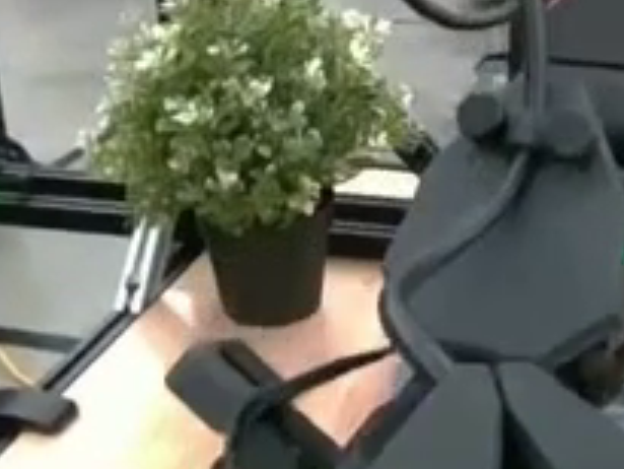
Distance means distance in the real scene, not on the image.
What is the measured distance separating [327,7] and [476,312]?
1.115ft

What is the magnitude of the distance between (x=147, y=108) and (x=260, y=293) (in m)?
0.138

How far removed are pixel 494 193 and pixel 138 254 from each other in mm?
448

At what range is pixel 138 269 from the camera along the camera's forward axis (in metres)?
0.664

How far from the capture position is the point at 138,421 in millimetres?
538

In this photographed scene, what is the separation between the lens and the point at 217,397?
0.334 metres

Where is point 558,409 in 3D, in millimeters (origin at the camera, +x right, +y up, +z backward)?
(22, -16, -87)

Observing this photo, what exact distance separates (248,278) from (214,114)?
122 millimetres

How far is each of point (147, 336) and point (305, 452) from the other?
11.72 inches

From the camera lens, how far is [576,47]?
32.1cm

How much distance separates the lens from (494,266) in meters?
0.243

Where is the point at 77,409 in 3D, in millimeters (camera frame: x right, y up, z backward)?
(-127, -96, -548)

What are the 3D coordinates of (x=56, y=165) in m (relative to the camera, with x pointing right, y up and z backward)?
(-0.215, 0.058, -0.855)

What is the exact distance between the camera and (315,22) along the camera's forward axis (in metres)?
0.538

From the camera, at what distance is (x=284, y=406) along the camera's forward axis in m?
0.350

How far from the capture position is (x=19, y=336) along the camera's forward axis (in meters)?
2.319

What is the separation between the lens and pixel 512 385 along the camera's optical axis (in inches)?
3.70
